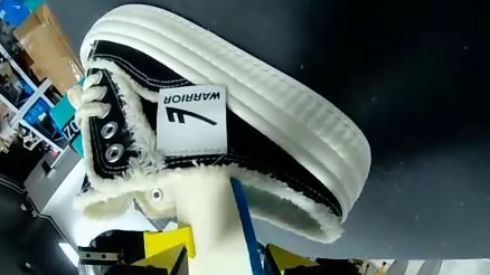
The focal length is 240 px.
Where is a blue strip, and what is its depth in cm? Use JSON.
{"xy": [245, 217], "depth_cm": 10.3}
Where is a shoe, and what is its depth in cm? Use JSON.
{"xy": [298, 154], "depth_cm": 10.0}
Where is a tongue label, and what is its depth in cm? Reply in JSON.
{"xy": [190, 111], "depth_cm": 11.0}
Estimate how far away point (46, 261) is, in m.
2.613
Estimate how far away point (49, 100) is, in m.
2.318
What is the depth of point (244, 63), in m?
0.116
